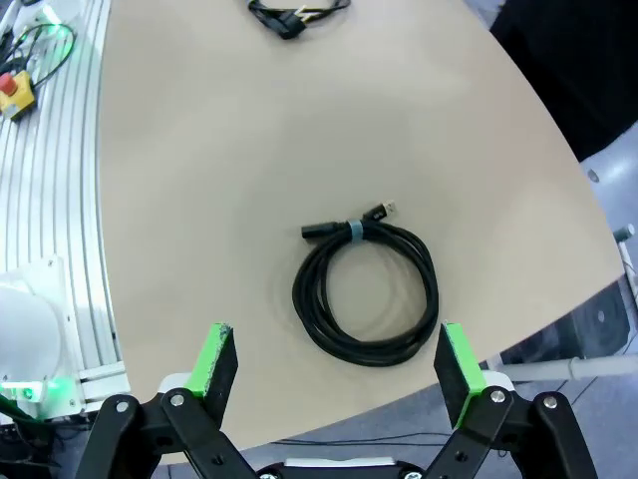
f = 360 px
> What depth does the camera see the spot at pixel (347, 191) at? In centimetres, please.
36.3
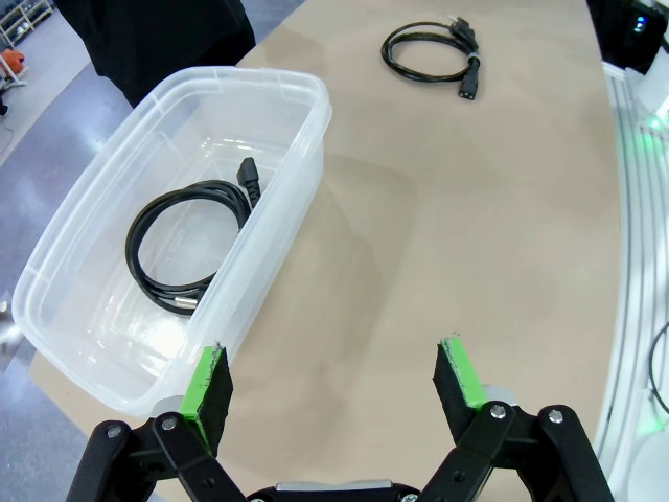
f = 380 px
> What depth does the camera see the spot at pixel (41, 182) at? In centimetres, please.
186.3
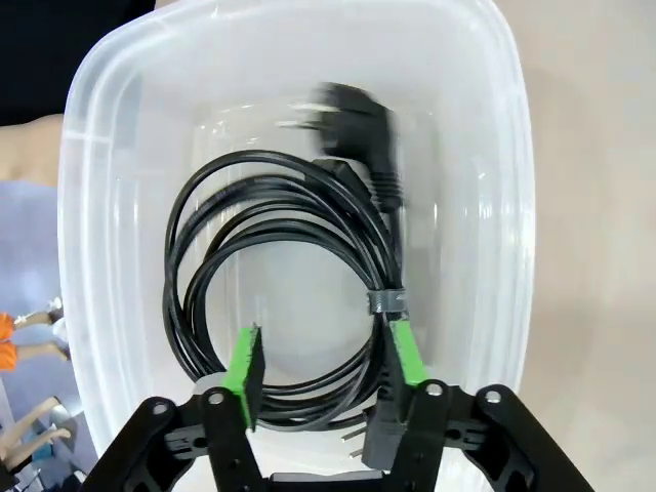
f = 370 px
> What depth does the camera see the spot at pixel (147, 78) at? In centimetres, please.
17.4
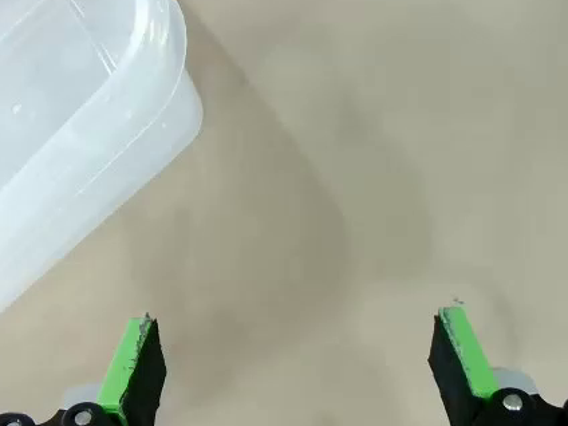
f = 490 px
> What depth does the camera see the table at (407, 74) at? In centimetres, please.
24.2
